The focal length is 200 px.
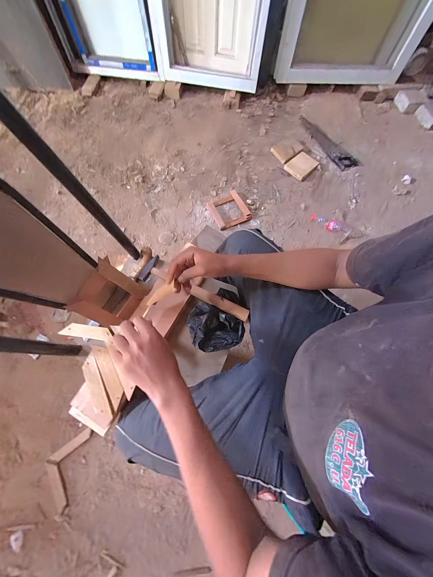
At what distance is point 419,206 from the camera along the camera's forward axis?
1205 millimetres

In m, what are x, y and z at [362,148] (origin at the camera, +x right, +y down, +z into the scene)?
(0.999, -0.960, 1.369)

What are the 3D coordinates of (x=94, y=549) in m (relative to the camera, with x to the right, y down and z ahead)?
(-0.445, 0.951, 0.730)

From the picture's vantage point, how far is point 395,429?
0.184 meters

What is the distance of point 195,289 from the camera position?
56.1 cm

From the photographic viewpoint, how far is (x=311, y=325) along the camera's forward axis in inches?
17.49

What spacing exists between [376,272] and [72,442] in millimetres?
1218

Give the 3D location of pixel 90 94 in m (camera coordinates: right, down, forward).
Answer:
(-1.087, -1.668, 1.727)

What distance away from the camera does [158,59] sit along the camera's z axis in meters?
1.628

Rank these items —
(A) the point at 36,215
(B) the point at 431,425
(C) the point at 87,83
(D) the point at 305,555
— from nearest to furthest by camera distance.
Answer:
(B) the point at 431,425 < (D) the point at 305,555 < (A) the point at 36,215 < (C) the point at 87,83

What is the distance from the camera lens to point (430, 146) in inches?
53.42

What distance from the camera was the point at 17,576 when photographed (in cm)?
69.7

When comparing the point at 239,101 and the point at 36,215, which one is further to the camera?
the point at 239,101

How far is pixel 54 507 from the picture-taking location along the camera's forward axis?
0.771m

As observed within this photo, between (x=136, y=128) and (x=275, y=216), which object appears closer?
(x=275, y=216)

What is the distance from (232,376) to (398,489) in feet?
1.057

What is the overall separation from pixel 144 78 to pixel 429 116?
2.160 metres

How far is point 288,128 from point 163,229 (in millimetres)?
1184

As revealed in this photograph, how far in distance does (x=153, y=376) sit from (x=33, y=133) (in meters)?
0.448

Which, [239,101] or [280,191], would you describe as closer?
[280,191]

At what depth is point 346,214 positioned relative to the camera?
1247mm

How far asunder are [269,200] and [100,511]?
170.2 centimetres

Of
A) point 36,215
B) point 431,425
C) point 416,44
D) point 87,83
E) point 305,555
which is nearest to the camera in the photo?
point 431,425
